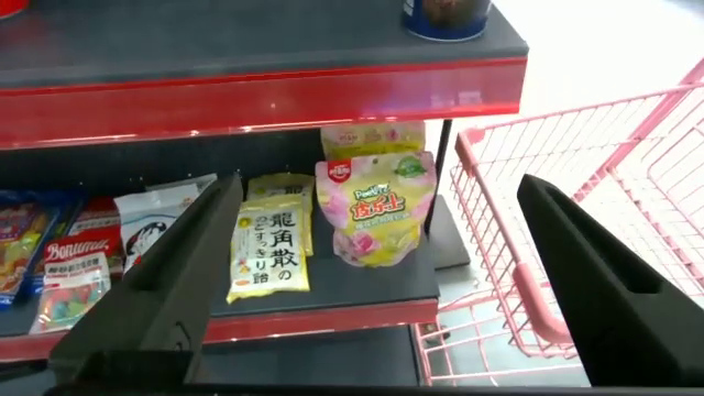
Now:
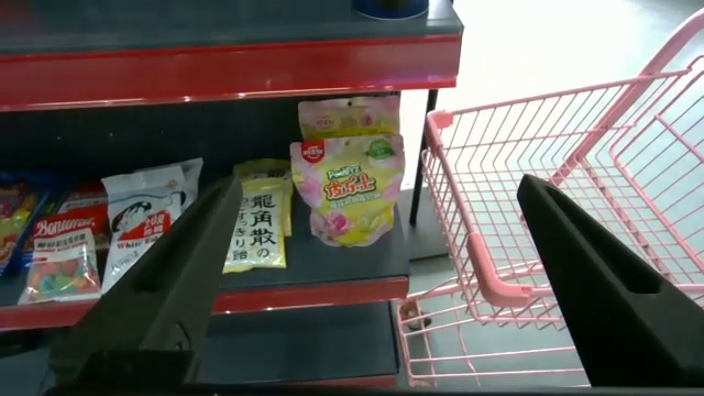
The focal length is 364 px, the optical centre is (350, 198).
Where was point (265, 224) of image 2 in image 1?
[286, 245]
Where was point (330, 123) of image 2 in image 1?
[354, 139]
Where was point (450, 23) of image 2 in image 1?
[513, 45]
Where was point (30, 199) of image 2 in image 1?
[39, 220]
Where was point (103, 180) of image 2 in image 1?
[116, 200]
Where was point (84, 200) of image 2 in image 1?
[95, 220]
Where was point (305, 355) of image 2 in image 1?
[322, 374]
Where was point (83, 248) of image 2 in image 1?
[96, 273]
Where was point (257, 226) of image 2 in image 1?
[278, 246]
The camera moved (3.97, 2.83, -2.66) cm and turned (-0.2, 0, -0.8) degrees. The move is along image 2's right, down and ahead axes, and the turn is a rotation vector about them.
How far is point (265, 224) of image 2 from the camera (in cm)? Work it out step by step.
In image 1: (286, 245)
Lens distortion: small
Corrected for the turn = (286, 245) rotated by (0.2, 0, 0.8) degrees = (285, 243)
Parallax in x = 285 − 265 = 20 px
Pixels from centre = 285 − 350 = -65 px
Depth = (focal length × move right − pixels from centre × move ahead) / parallax = (364 × 3.97 − (-65) × (-2.66)) / 20 = (1445.08 − 172.9) / 20 = 1272.18 / 20 = 63.6 cm
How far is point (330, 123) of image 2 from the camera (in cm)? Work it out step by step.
In image 1: (354, 139)
Lens distortion: small
Corrected for the turn = (354, 139) rotated by (0.2, 0, 0.8) degrees = (355, 138)
Parallax in x = 355 − 330 = 25 px
Pixels from centre = 355 − 350 = 5 px
Depth = (focal length × move right − pixels from centre × move ahead) / parallax = (364 × 3.97 − 5 × (-2.66)) / 25 = (1445.08 − (-13.3)) / 25 = 1458.38 / 25 = 58.3 cm
